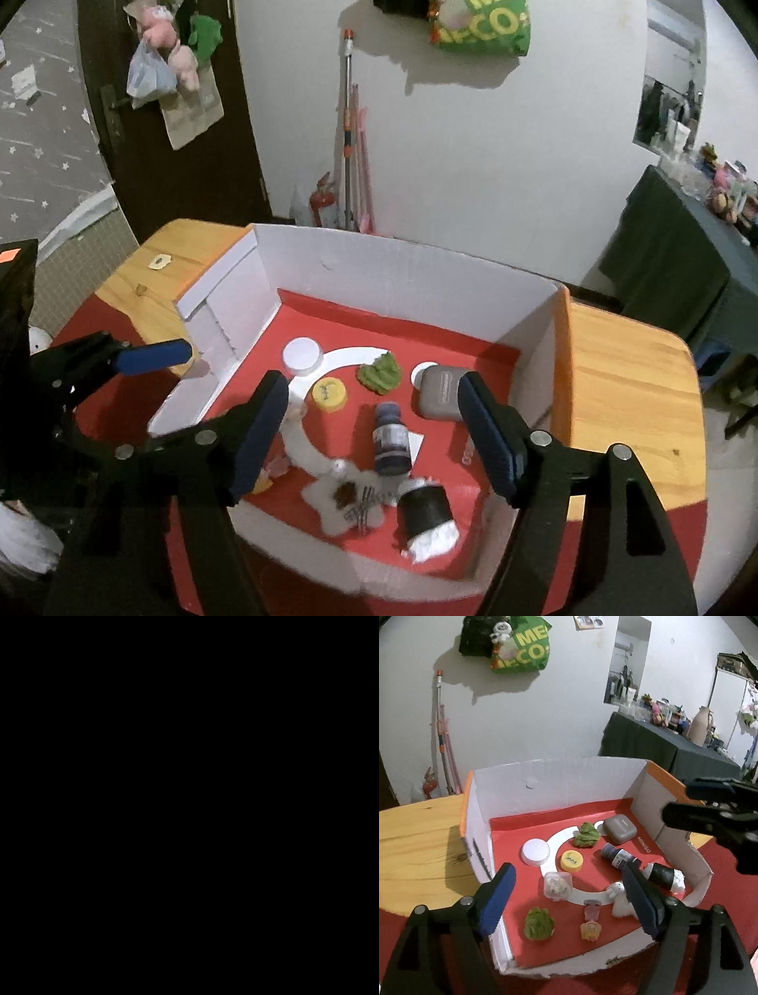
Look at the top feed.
Depth estimate for the dark ink bottle at <390, 434>, please.
Answer:
In this image, the depth of the dark ink bottle at <390, 434> is roughly 222 millimeters.
Is the spot at <473, 299> nearer to the camera than the spot at <152, 180>, or the other way round?
Answer:
Of the spot at <152, 180> and the spot at <473, 299>, the one in front from the camera's view is the spot at <473, 299>.
Tell me how far into the scene the spot at <305, 62> sits, measured from the camera.
Answer:
Along the camera's viewing axis, the spot at <305, 62> is 1029 millimeters out.
What's the camera depth reading for the spot at <343, 88>?
Answer:
Along the camera's viewing axis, the spot at <343, 88> is 1083 millimeters out.
Which lies at a shorter distance from the camera: the spot at <275, 555> or the spot at <349, 401>?
Answer:
Measured from the camera, the closer of the spot at <275, 555> and the spot at <349, 401> is the spot at <275, 555>.
